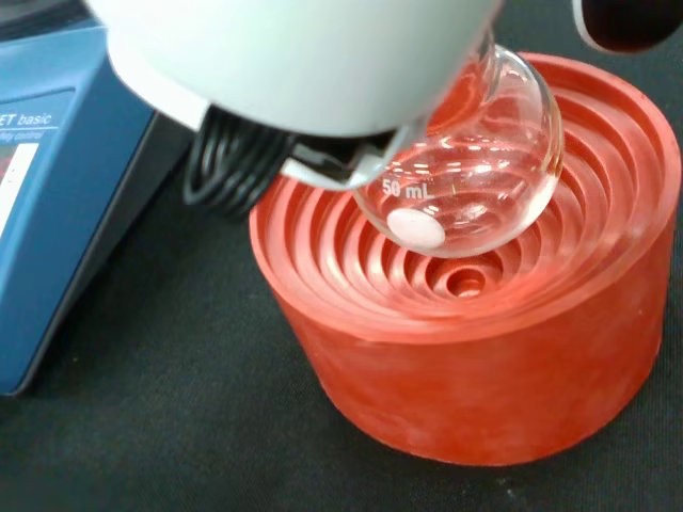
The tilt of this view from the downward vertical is 45°.
